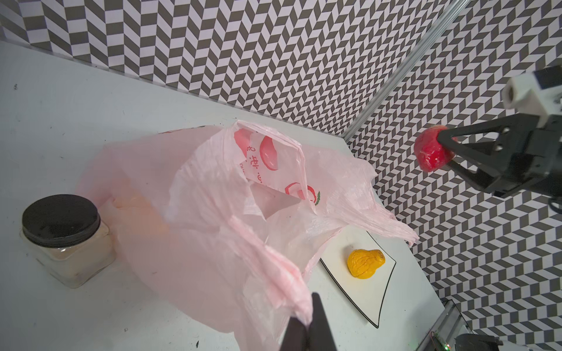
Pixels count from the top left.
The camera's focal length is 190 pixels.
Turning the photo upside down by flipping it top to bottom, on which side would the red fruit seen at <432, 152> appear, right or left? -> right
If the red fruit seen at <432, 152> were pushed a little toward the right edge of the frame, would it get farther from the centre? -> yes
